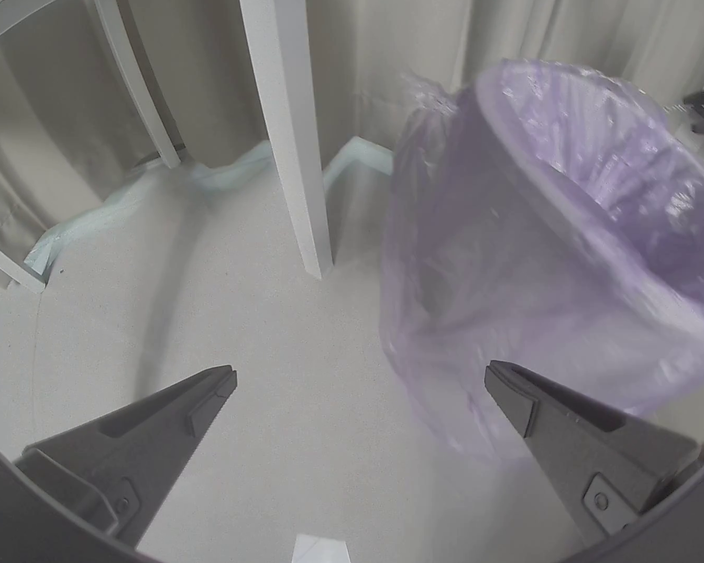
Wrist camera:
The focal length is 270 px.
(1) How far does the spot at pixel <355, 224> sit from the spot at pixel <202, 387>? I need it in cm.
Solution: 31.5 cm
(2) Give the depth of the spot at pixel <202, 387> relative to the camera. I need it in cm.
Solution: 8.1 cm
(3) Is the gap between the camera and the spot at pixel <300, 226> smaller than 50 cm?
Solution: yes
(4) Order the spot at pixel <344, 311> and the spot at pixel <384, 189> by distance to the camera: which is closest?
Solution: the spot at pixel <344, 311>
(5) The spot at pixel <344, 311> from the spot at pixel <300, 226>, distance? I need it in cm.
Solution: 11.5 cm
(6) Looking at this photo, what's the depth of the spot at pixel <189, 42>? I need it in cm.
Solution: 21.7 cm
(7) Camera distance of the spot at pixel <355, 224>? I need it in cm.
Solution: 37.0 cm
